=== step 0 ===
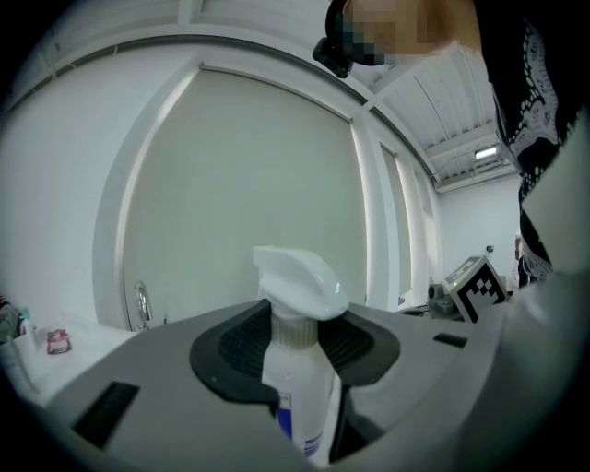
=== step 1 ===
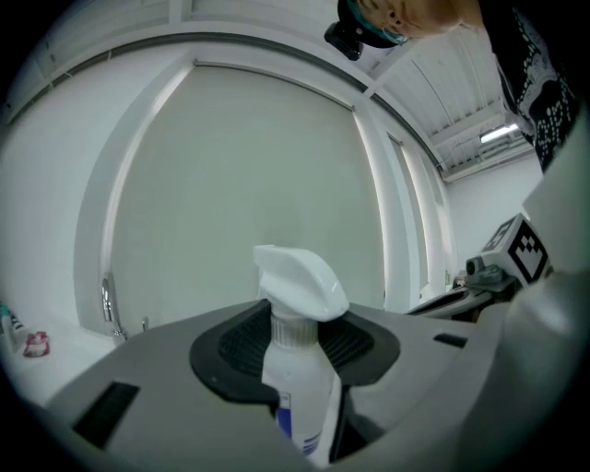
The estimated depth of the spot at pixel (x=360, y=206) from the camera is 0.889 m.
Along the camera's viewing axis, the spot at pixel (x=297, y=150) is 0.745 m out.
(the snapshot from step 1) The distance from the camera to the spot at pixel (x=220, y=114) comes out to 0.583 m.
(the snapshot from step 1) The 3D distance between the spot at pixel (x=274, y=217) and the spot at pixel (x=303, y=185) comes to 0.249 m.
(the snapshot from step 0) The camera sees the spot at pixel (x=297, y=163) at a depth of 0.859 m.
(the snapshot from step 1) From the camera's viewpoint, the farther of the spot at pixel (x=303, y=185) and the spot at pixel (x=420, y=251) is the spot at pixel (x=420, y=251).
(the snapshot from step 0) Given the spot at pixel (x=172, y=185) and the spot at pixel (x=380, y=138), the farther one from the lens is the spot at pixel (x=380, y=138).
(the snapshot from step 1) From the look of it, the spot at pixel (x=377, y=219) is 0.954 m from the camera.
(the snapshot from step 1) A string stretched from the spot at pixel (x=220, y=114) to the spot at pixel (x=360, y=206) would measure 1.040 m.
